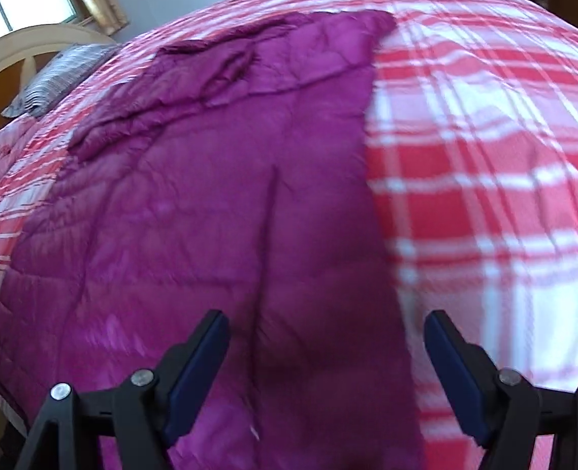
Query: What is the true 3D distance from the spot at 105,181 to the spot at 401,40?
Result: 12.4 inches
Query: If I drew a straight line from the spot at 287,241 to the spot at 570,301, how long would it be?
Result: 5.1 inches
Query: between the spot at 574,211 and the spot at 284,124 which is further from camera
Result: The spot at 284,124
Query: Please tell me the depth of the spot at 401,40 as seen from the camera.
Result: 10.3 inches
